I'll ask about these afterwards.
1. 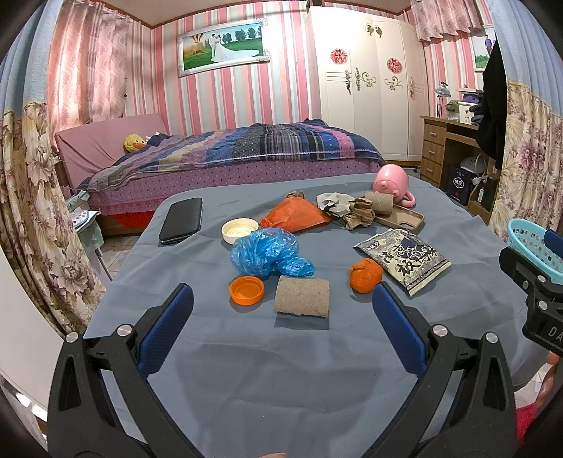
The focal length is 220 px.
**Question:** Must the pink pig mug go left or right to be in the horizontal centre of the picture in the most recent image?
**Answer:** Left

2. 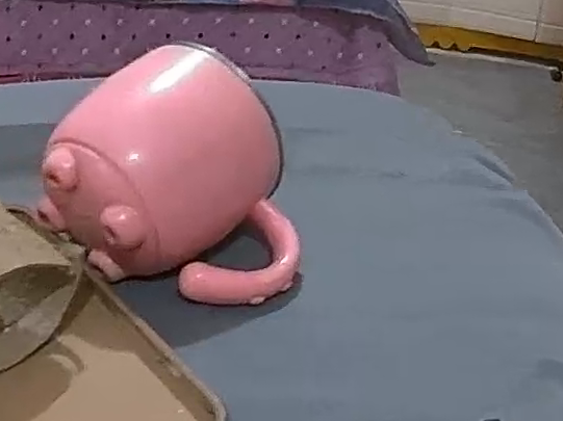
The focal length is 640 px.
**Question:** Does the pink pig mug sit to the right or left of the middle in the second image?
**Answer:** Left

